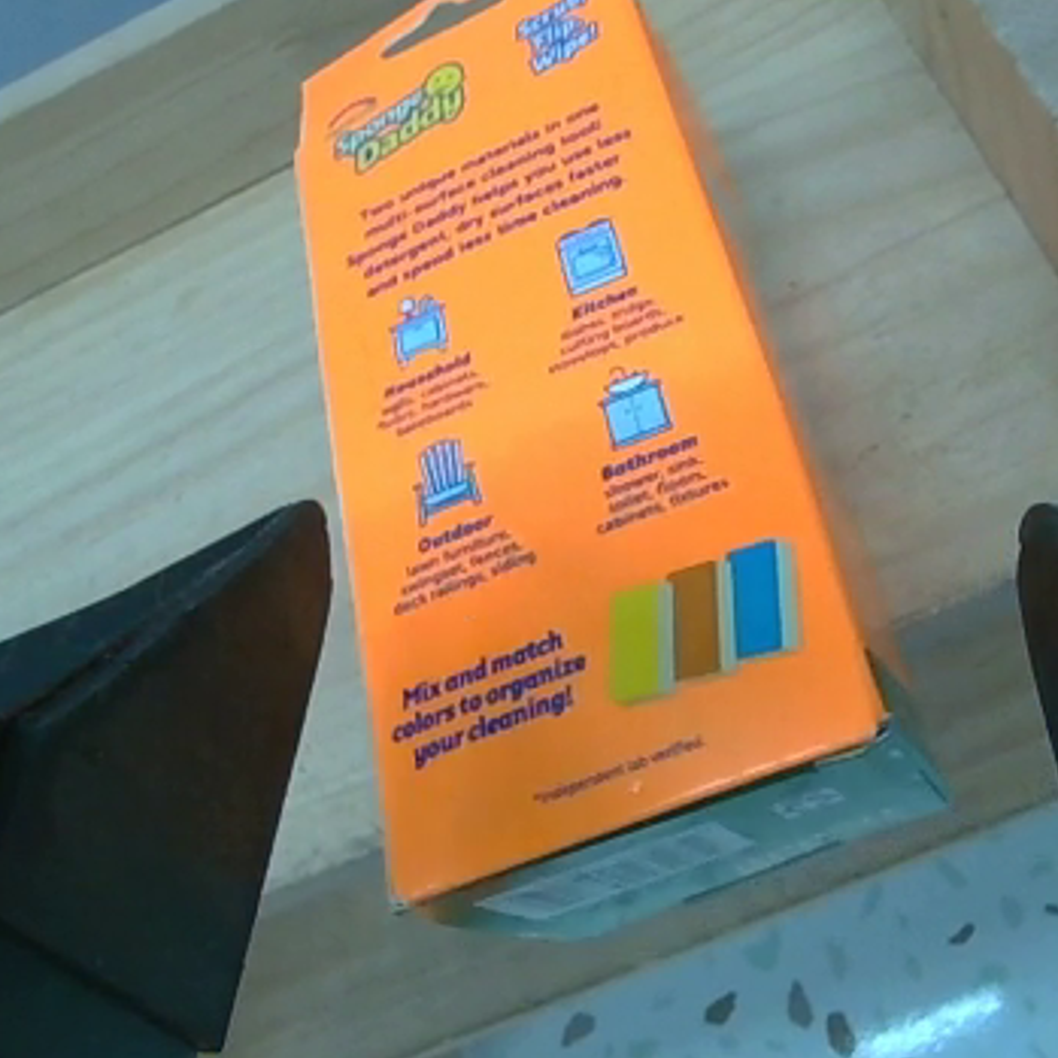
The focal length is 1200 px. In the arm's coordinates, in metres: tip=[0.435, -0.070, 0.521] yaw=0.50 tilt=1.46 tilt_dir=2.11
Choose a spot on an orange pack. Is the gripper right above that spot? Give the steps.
Orange pack: pixel (635, 704)
Where the gripper would land: (696, 565)
Gap right in the image ≈ -0.009 m
Gap up in the image ≈ -0.018 m
Image right, in the arm's axes = (cos(yaw), sin(yaw)) = (cos(0.50), sin(0.50)) = (0.878, 0.479)
Image up, in the arm's axes = (-sin(yaw), cos(yaw)) = (-0.479, 0.878)
Move = gap right × image right + gap up × image up = -0.009 × (0.878, 0.479) + (-0.018) × (-0.479, 0.878) = (0.001, -0.020) m
New position = tip + move = (0.435, -0.070) + (0.001, -0.020) = (0.436, -0.090) m
Distance to move = √(0.001² + (-0.020)²) = 0.02002 m
Lined up (within 0.02 m)? 0.02002 ≥ 0.02, so no
